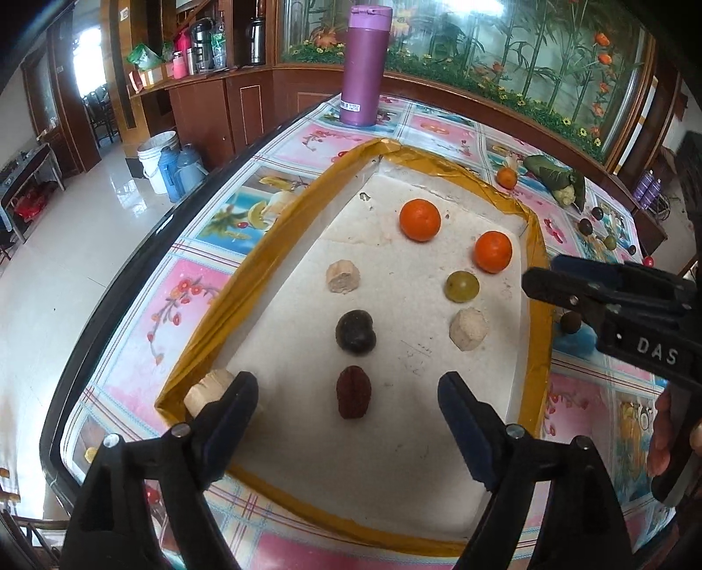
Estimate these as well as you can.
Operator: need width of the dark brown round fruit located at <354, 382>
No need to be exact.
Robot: Approximately 2 cm
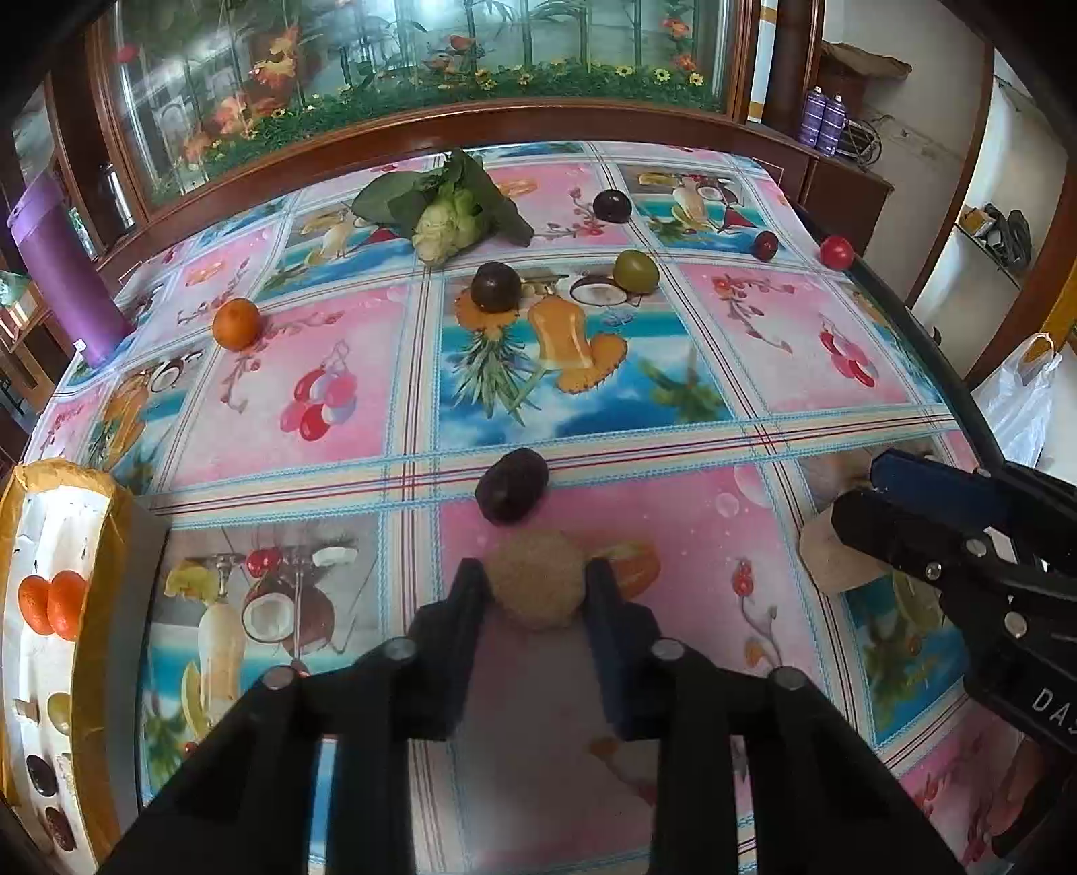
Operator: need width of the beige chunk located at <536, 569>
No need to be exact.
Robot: Approximately 3 cm
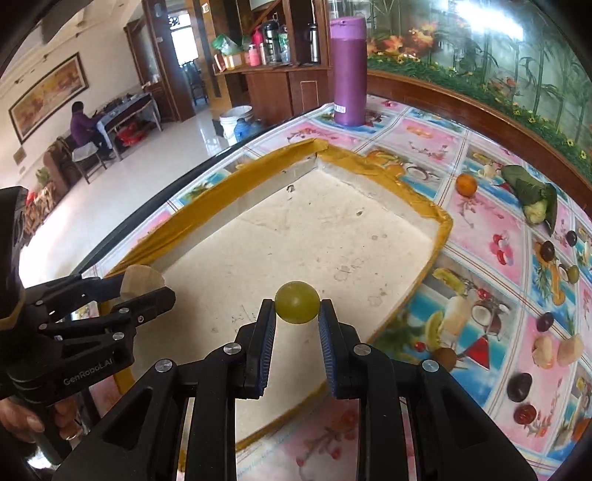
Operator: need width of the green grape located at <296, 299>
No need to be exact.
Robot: Approximately 2 cm
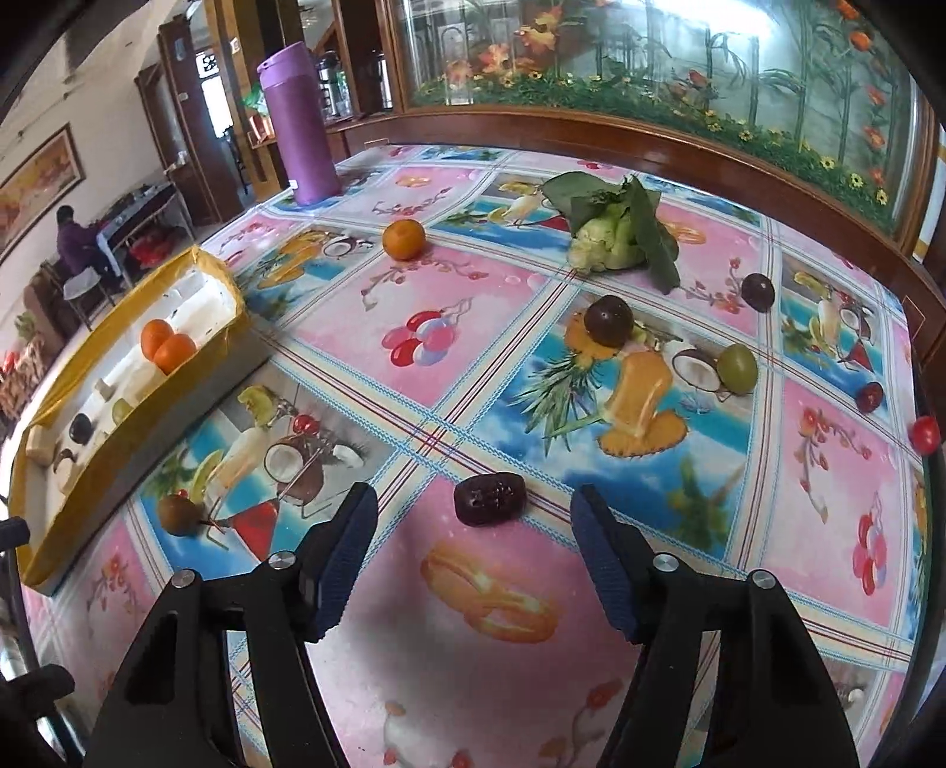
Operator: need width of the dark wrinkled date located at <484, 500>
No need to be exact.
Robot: Approximately 2 cm
